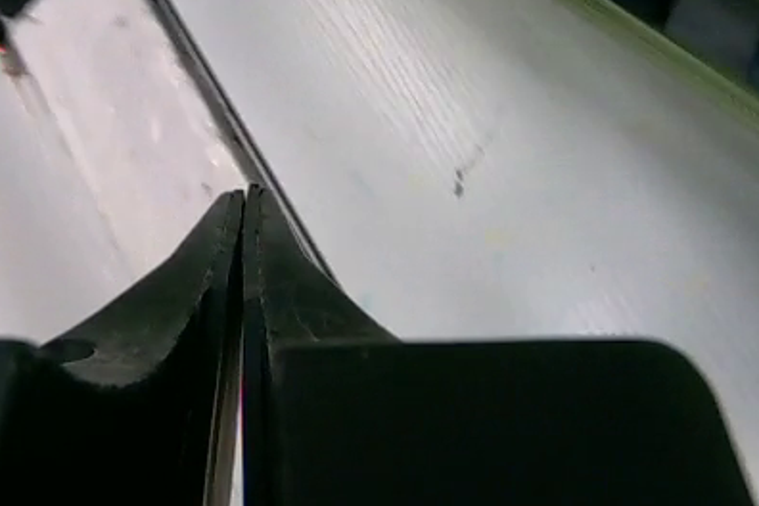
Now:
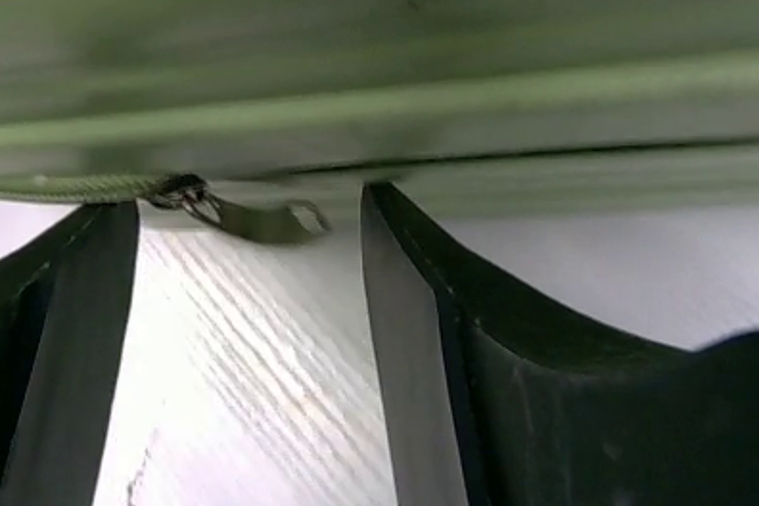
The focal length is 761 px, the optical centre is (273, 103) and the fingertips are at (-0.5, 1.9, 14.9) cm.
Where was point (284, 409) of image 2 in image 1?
[618, 132]
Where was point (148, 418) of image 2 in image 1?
[485, 120]
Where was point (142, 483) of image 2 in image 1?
[472, 172]
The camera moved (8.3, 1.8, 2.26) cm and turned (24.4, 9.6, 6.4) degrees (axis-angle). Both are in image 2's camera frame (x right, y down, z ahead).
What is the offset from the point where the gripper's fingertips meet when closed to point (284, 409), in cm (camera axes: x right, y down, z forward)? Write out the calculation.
Same point in image 1: (618, 132)
Lens distortion: small
Without the rotation = (618, 132) rotated by (-24.4, -9.6, -6.4) degrees = (519, 435)
Disparity in x = 519 - 284 = 235 px
Pixels from centre = 519 - 273 = 246 px
Depth = (focal length * move right - pixels from centre * move ahead) / disparity = (761 * 8.3 - 246 * 2.26) / 235 = (6316.3 - 555.96) / 235 = 5760.34 / 235 = 24.5 cm
Right of the camera = (x - centre x) * depth / focal length = (284 - 273) * 24.5 / 761 = 0.4 cm
Down from the camera = (y - centre y) * depth / focal length = (409 - 103) * 24.5 / 761 = 9.9 cm
From the fingertips = (right, down, depth) - fingertips = (0.4, 9.9, 24.5) - (-0.5, 1.9, 14.9) = (0.9, 8.0, 9.6) cm
Between the fingers? no
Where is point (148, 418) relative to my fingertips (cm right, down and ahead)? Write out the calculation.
Same point in image 1: (485, 120)
Lens distortion: small
Without the rotation = (485, 120) rotated by (-24.4, -9.6, -6.4) degrees = (385, 443)
Disparity in x = 385 - 148 = 237 px
Pixels from centre = 385 - 273 = 112 px
Depth = (focal length * move right - pixels from centre * move ahead) / disparity = (761 * 8.3 - 112 * 2.26) / 237 = (6316.3 - 253.12) / 237 = 6063.18 / 237 = 25.6 cm
Right of the camera = (x - centre x) * depth / focal length = (148 - 273) * 25.6 / 761 = -4.2 cm
Down from the camera = (y - centre y) * depth / focal length = (418 - 103) * 25.6 / 761 = 10.6 cm
From the fingertips = (right, down, depth) - fingertips = (-4.2, 10.6, 25.6) - (-0.5, 1.9, 14.9) = (-3.7, 8.7, 10.7) cm
Between the fingers? no
